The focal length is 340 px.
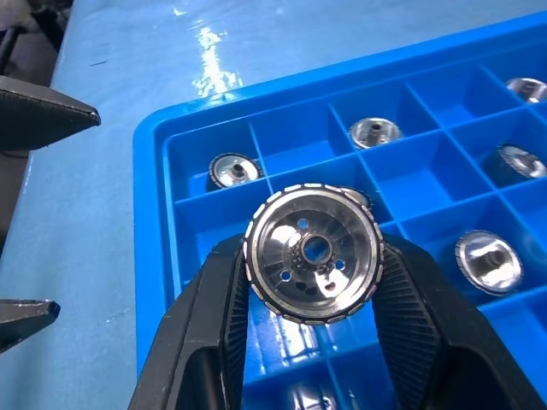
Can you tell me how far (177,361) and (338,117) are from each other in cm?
17.2

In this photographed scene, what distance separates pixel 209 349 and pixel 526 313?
175mm

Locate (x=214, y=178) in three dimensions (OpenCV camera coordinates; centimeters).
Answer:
(-3.0, -1.4, 19.2)

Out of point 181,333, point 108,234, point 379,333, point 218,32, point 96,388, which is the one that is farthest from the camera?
point 218,32

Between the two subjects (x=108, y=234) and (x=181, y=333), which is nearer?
(x=181, y=333)

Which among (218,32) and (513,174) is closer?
(513,174)

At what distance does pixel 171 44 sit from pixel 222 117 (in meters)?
0.21

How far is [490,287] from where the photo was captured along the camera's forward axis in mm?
152

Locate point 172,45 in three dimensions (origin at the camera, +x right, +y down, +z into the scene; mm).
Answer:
(-100, -167, 355)

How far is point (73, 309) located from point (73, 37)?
34.6cm

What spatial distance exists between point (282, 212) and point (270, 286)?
0.062 ft

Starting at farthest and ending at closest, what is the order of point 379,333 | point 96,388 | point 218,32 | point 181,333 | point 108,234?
point 218,32 > point 108,234 > point 96,388 > point 379,333 > point 181,333

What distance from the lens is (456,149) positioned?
0.18m

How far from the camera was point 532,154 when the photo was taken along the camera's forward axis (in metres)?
0.19

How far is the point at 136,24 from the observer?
391 mm

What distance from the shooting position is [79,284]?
203 mm

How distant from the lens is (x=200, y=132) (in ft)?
0.65

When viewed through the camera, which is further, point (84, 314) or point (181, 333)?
point (84, 314)

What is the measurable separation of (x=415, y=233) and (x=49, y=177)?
26.3 centimetres

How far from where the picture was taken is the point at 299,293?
83mm

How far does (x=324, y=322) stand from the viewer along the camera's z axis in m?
0.08

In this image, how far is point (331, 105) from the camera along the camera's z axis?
204mm

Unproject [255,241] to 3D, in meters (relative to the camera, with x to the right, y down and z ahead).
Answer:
(-0.003, 0.009, 0.085)
